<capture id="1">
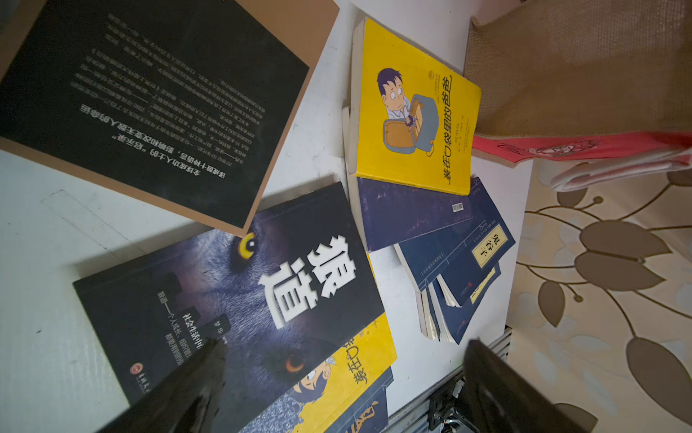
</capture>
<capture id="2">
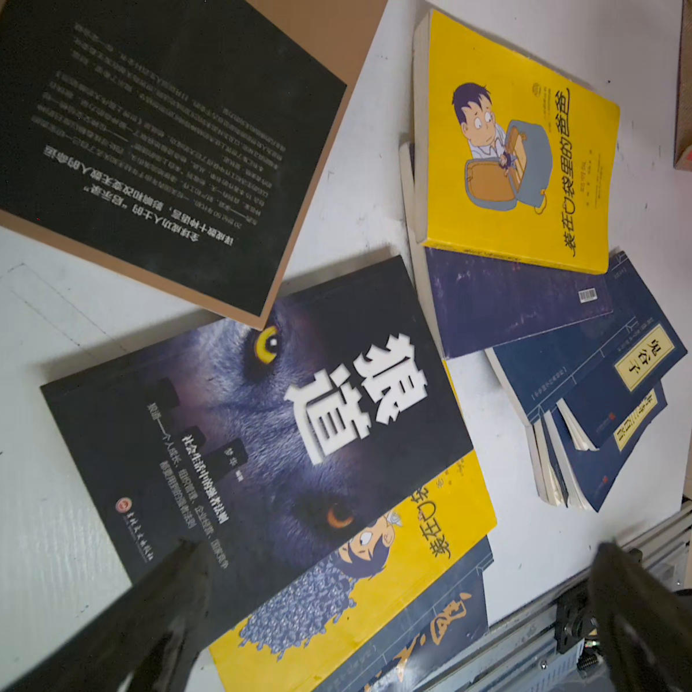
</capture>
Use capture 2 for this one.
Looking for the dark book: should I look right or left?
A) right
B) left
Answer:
B
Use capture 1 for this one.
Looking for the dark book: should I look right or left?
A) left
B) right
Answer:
A
